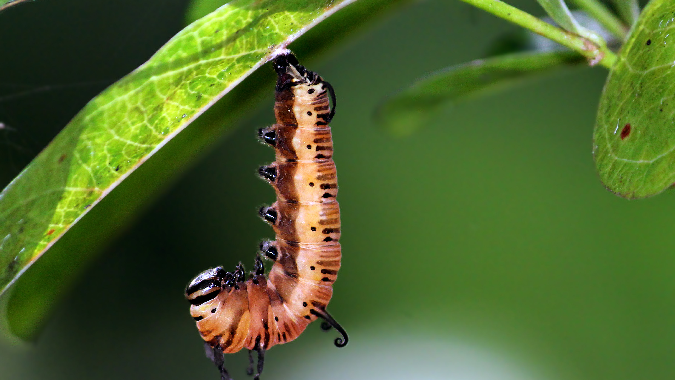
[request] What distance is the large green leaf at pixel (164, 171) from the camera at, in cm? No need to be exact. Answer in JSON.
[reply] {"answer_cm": 7}
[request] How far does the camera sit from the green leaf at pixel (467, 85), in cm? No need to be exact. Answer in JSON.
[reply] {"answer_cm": 7}
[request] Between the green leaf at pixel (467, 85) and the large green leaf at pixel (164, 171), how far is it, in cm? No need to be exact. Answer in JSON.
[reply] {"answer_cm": 3}
